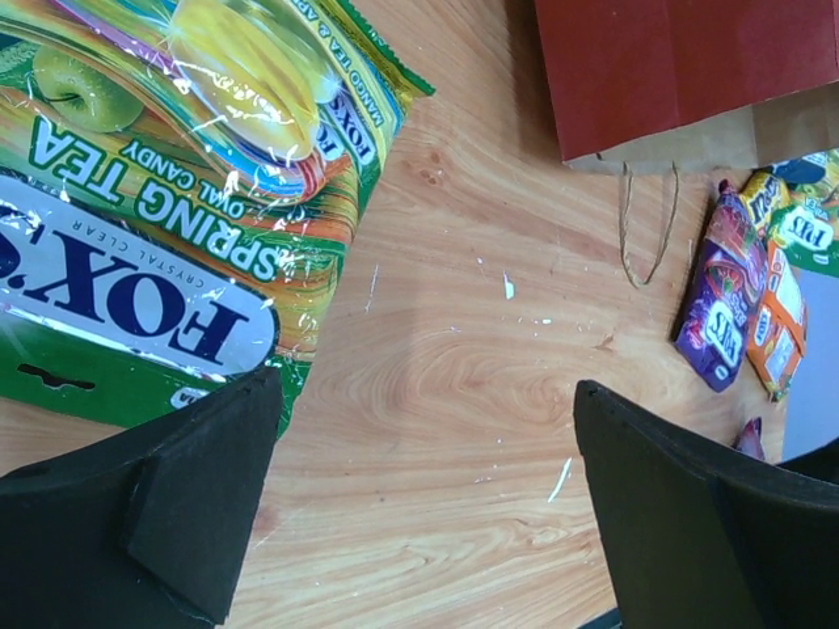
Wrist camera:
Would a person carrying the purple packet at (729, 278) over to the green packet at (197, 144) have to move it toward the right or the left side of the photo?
Left
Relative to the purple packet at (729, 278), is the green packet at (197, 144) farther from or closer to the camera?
Closer
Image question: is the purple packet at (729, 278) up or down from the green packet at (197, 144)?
Down
